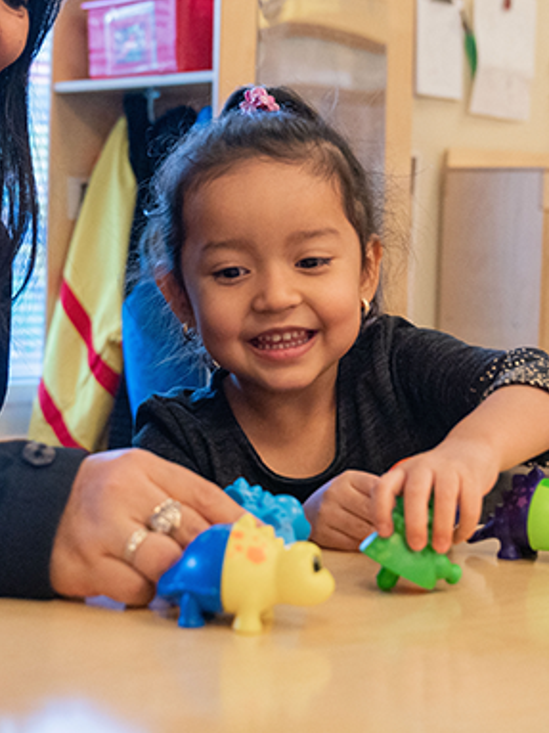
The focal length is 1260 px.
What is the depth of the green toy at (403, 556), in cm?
76.1
